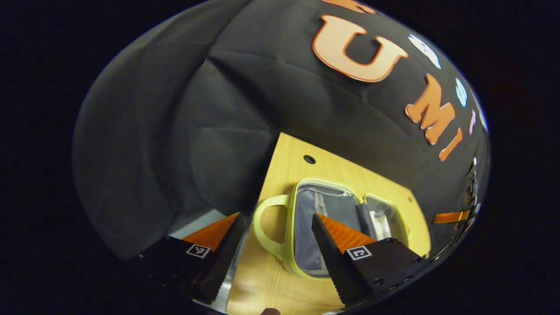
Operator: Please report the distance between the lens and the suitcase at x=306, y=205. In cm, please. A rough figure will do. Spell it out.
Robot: Thirty-three centimetres.
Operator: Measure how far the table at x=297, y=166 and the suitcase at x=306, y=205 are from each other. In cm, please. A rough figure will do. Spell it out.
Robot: Twenty-one centimetres.
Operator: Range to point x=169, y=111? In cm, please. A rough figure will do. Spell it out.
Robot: Thirty-four centimetres.
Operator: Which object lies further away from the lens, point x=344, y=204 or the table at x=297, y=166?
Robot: The table at x=297, y=166.
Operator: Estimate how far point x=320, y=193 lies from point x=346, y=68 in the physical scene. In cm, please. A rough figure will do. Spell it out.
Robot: Forty-eight centimetres.
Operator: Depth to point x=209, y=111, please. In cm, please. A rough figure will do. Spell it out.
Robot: Forty-six centimetres.
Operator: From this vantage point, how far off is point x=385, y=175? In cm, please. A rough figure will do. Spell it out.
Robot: Seventy centimetres.
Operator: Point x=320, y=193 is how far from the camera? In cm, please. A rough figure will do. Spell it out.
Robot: Thirty-seven centimetres.
